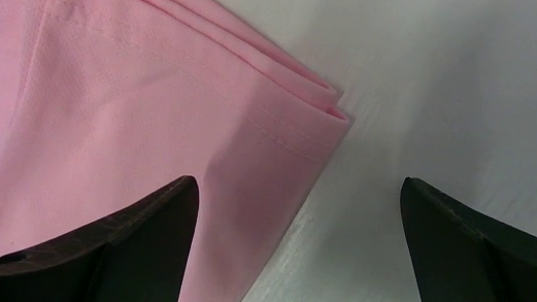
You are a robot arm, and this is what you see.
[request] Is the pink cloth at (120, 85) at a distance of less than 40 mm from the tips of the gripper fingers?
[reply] no
